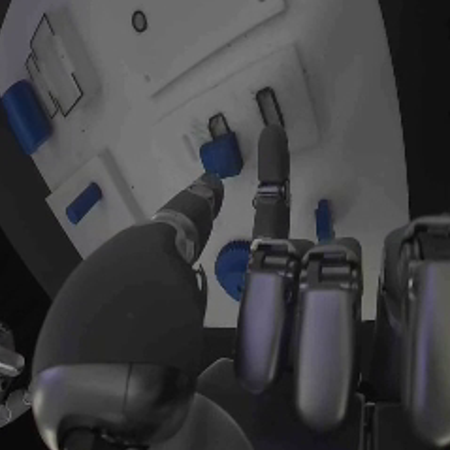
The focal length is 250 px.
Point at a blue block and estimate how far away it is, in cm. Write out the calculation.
Pixel: (221, 157)
Opposite edges: (201, 162), (239, 152)
Size in the image = sqrt((239 - 201)^2 + (162 - 152)^2) = 39 px
True size ≈ 2.6 cm
Depth = focal length * true size / size in the image = 250 * 2.6 / 39 = 16.7 cm
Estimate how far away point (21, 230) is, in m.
0.417
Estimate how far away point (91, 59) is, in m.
0.176
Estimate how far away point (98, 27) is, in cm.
15.8
